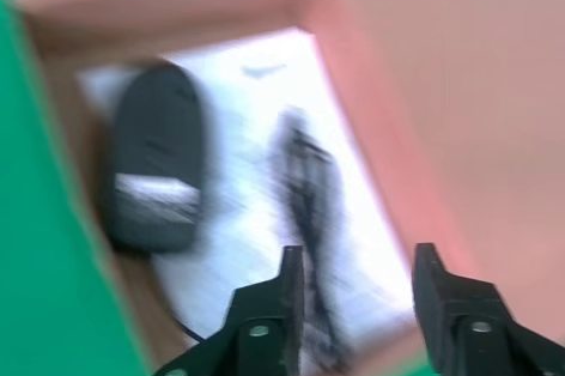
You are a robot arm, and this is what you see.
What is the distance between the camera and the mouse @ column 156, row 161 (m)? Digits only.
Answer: 0.284
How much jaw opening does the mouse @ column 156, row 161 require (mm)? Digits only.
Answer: 54
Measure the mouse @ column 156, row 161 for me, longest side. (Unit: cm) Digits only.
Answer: 11.0
